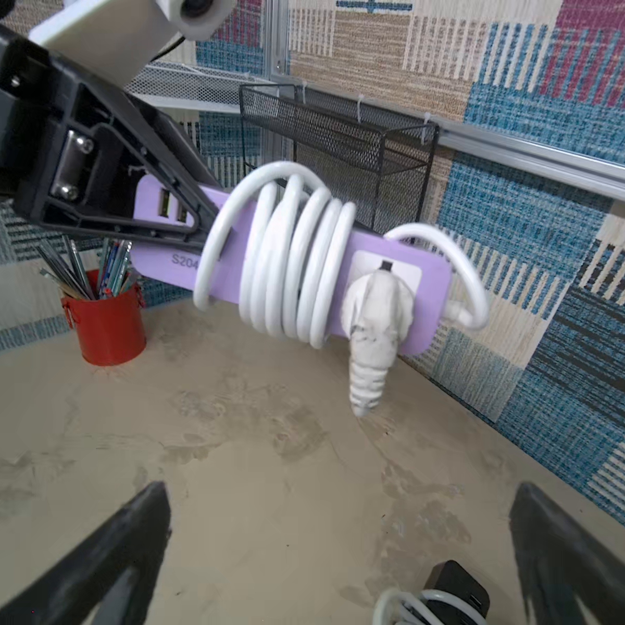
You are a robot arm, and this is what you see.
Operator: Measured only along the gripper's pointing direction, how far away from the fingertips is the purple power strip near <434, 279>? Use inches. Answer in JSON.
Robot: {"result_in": 3.7}
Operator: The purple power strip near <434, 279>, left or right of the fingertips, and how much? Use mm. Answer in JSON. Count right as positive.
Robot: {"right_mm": 42}
